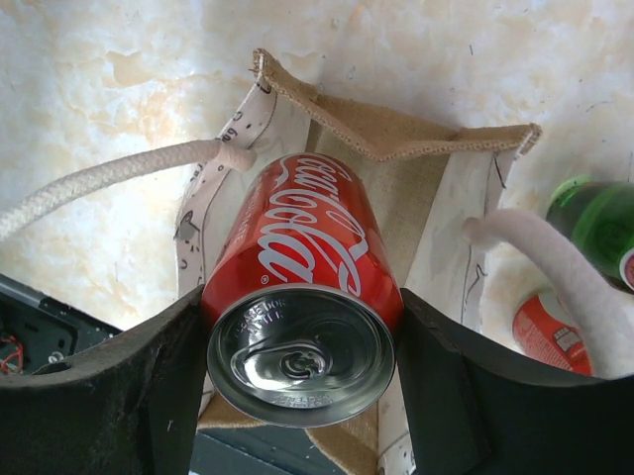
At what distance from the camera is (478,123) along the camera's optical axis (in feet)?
0.990

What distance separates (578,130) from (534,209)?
0.066 meters

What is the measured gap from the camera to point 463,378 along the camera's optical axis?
0.086 metres

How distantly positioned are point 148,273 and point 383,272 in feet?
1.042

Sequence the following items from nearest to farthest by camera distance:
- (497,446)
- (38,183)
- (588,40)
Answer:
(497,446) < (588,40) < (38,183)

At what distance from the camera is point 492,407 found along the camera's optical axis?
2.82 inches

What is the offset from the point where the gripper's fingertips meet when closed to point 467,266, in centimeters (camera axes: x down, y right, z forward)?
(-0.7, 8.3, 5.5)

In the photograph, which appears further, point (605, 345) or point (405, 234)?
point (405, 234)

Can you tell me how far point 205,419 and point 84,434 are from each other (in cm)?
16.9

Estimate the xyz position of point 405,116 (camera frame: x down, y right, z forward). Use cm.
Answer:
(-9.8, 7.0, 30.3)

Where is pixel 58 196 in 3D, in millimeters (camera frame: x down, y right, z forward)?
(-17, -99, 147)

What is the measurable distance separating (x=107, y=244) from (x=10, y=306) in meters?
0.136

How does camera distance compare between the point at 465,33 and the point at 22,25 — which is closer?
the point at 465,33

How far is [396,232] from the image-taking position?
0.327 meters

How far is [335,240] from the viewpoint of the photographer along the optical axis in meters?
0.113

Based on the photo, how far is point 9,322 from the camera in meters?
0.400

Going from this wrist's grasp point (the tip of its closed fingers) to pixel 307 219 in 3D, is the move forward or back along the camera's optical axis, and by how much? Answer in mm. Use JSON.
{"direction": "back", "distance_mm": 30}

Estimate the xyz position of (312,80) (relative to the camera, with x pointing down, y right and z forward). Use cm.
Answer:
(-12.8, -0.3, 30.9)

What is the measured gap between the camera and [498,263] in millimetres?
328

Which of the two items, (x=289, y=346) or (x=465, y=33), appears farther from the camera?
(x=465, y=33)

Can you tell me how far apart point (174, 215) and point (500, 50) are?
0.984 feet

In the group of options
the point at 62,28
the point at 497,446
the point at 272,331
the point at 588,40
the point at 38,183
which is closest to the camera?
the point at 497,446

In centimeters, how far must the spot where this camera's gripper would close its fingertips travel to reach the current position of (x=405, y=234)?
19.6

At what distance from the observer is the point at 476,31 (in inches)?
11.23

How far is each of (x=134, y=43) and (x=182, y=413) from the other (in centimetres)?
32.2

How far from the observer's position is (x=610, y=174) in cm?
29.8

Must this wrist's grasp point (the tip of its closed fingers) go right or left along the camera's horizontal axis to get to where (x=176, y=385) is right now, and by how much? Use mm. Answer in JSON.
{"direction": "left", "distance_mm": 34}
